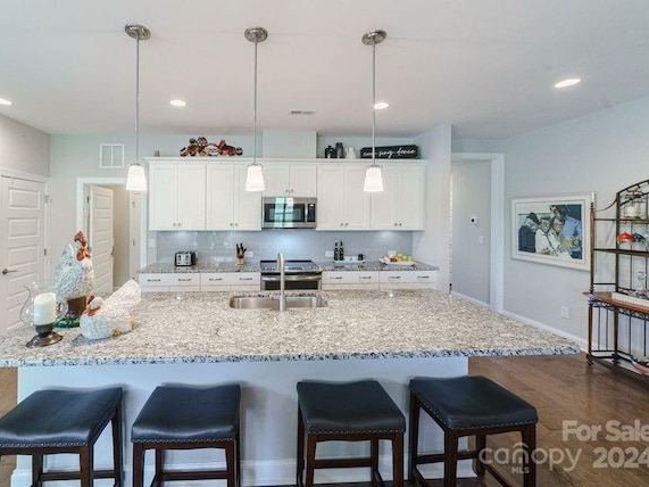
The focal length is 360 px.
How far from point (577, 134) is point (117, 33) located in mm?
4546

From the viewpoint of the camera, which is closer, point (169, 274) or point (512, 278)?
point (169, 274)

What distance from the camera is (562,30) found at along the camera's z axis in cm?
221

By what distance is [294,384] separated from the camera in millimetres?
1937

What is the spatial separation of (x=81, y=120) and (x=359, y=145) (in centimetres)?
343

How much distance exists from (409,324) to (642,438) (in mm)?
1991

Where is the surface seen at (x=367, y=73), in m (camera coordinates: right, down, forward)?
(0.34, -1.35, 2.83)

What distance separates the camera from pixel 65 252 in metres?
1.77

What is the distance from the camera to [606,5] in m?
1.96

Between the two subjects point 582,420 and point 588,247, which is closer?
point 582,420

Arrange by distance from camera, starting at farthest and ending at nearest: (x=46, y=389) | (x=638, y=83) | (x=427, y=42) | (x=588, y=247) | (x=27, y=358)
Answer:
(x=588, y=247), (x=638, y=83), (x=427, y=42), (x=46, y=389), (x=27, y=358)

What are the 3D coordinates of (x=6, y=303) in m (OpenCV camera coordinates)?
(-3.60, 0.68, 3.93)

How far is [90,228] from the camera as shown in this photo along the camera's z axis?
16.2ft

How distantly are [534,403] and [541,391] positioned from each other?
0.26 m

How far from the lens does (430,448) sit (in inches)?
80.7

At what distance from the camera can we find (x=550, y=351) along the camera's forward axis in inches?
62.2

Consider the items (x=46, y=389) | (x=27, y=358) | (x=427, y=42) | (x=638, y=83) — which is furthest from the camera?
(x=638, y=83)

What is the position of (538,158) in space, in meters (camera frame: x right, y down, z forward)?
(2.71, -1.08, 4.58)

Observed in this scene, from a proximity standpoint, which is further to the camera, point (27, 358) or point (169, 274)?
point (169, 274)

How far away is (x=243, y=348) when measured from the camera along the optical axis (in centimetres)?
153

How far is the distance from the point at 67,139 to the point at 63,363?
14.7 feet

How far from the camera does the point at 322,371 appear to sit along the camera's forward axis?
1.94m

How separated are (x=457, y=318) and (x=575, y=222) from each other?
9.77 feet
